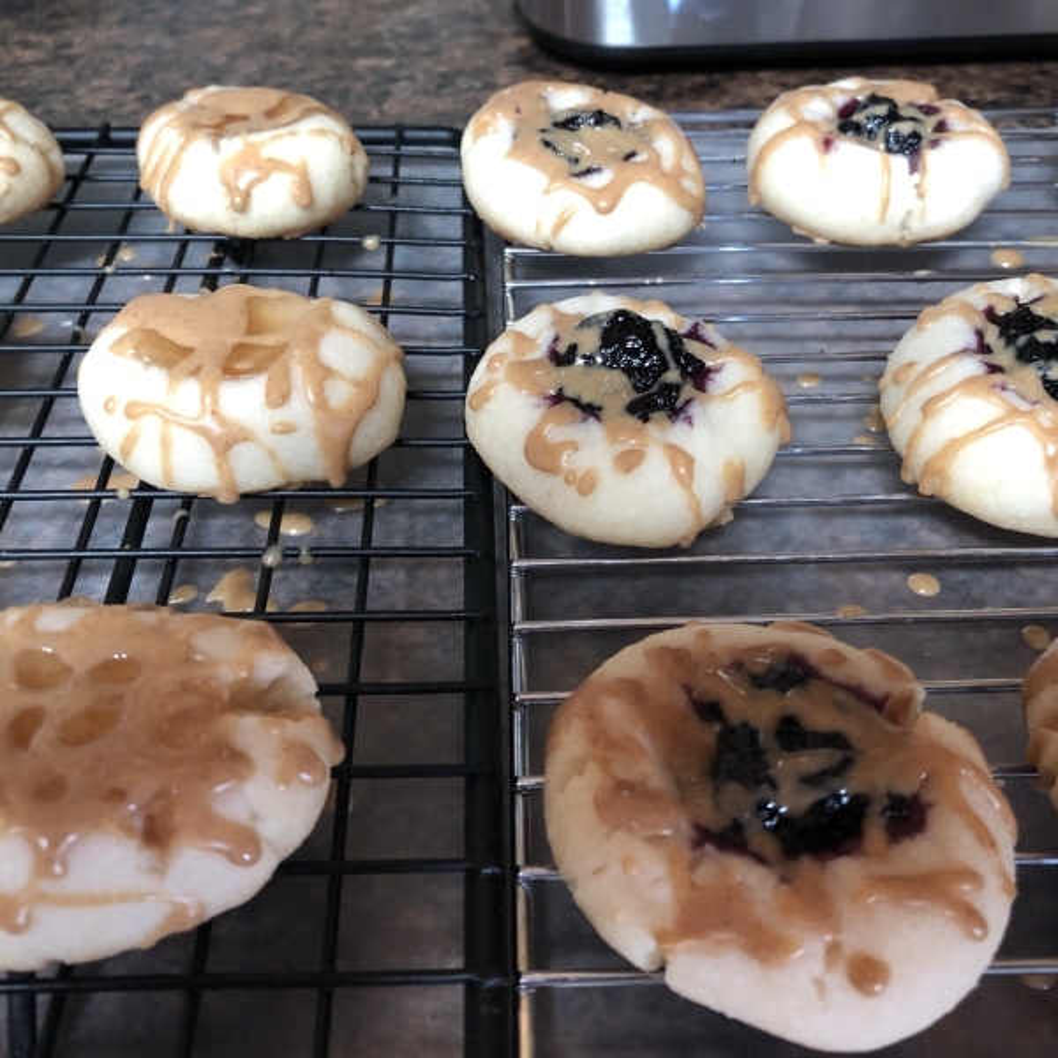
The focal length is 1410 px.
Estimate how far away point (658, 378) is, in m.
0.241
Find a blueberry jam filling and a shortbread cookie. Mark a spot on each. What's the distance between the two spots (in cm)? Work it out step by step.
Blueberry jam filling: at (792, 778), depth ≈ 18.8 cm
Shortbread cookie: at (782, 831), depth ≈ 18.5 cm
Gap across the image ≈ 0.7 cm
Depth gap = 18.8 - 18.5 = 0.3 cm
Total distance = sqrt(gap across the image^2 + depth gap^2) = sqrt(0.7^2 + 0.3^2) = 0.8 cm
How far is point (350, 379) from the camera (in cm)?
24.2
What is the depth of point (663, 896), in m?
0.180
